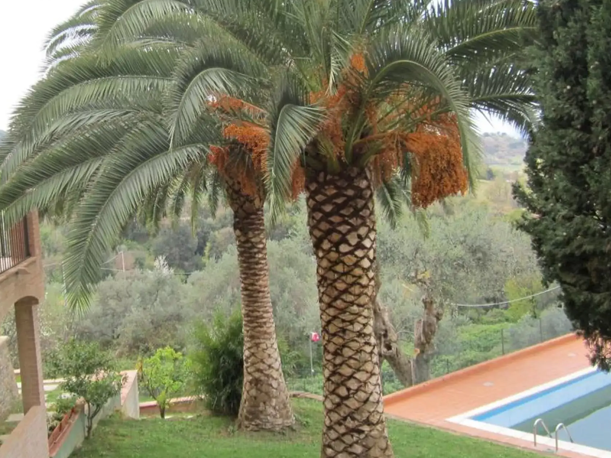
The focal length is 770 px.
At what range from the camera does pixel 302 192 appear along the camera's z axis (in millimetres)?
10867

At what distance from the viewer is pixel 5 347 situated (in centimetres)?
1770

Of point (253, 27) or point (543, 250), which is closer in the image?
point (543, 250)

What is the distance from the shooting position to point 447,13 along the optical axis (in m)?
8.37

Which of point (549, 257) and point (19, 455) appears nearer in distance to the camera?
point (549, 257)

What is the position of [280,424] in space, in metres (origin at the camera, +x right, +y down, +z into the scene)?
(-0.50, 3.72, 14.99)

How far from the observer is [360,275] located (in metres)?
9.50

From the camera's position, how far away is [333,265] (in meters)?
9.54

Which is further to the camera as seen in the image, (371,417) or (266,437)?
(266,437)

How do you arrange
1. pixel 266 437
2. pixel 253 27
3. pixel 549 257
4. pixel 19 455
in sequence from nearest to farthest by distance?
1. pixel 549 257
2. pixel 253 27
3. pixel 19 455
4. pixel 266 437

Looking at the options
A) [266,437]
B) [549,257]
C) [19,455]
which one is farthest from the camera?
[266,437]

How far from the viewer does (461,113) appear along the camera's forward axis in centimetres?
709

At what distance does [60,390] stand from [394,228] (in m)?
7.70

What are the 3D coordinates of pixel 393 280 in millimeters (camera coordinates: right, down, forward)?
(3492, 2064, 32035)

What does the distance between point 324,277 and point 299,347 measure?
2277 cm

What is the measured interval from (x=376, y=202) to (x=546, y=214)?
40.8ft

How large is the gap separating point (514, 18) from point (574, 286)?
2.91 m

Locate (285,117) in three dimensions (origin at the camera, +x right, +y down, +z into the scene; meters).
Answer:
(-0.20, -1.09, 7.44)

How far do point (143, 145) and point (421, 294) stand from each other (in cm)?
2396

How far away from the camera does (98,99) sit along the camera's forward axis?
9.39 m

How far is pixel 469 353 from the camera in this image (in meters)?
31.0

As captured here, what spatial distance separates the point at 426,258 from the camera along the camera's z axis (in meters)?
29.9

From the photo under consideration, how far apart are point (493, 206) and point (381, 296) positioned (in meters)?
40.8
